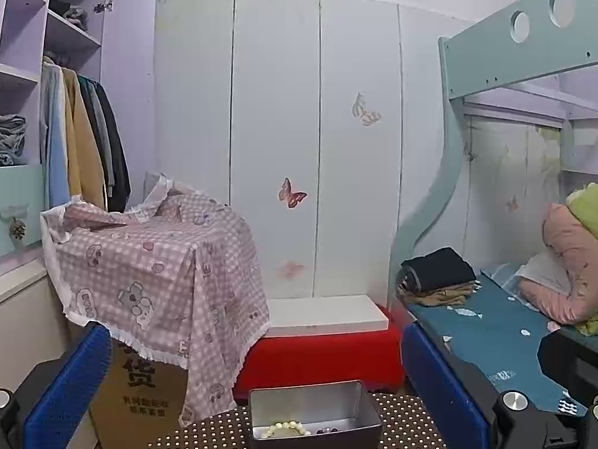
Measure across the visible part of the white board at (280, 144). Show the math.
True span ≈ 39.2 cm
Edge pixels: (231, 144), (317, 145)
Span in the image = √((317 − 231)² + (145 − 144)²) = 86 px
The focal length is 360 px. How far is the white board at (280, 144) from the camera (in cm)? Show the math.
Depth = focal length × true span / span in the image = 360 × 39.2 / 86 = 164.1 cm
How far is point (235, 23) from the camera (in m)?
1.516
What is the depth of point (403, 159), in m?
1.631
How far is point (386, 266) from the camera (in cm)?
172.2
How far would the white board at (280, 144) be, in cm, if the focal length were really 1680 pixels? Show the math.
Depth = focal length × true span / span in the image = 1680 × 39.2 / 86 = 765.8 cm
